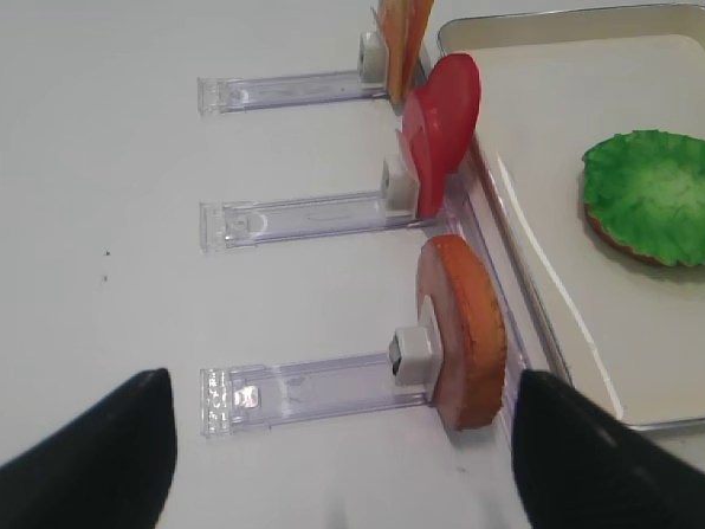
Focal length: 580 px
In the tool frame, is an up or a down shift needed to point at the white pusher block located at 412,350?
down
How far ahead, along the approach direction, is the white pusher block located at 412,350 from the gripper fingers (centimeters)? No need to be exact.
15 centimeters
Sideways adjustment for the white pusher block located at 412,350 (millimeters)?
right by 37 millimeters
